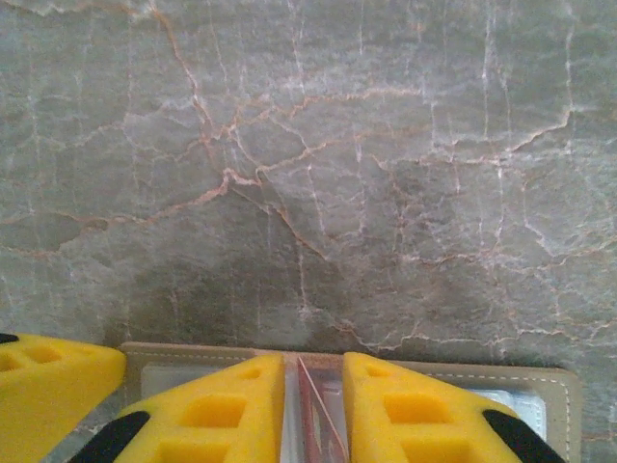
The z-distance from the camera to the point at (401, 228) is 11.9 cm.
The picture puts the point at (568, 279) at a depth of 11.0 cm.
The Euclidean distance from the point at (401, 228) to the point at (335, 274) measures 2.6 cm.
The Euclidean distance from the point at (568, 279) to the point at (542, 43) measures 6.8 cm.
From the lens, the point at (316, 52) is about 12.0 cm away.
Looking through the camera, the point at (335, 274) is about 12.6 cm away.
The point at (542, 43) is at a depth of 10.5 cm.
